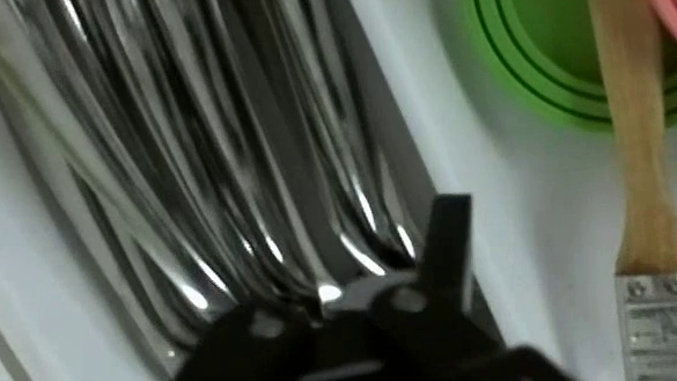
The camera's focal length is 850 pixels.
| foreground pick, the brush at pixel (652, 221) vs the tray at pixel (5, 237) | The brush |
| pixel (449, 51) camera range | 23.6 cm |
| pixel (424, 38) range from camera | 22.1 cm |
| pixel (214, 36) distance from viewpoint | 23.9 cm |
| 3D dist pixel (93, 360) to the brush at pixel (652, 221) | 16.0 cm |
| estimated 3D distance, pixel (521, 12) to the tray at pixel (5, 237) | 15.0 cm |
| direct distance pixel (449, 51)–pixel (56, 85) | 10.2 cm |
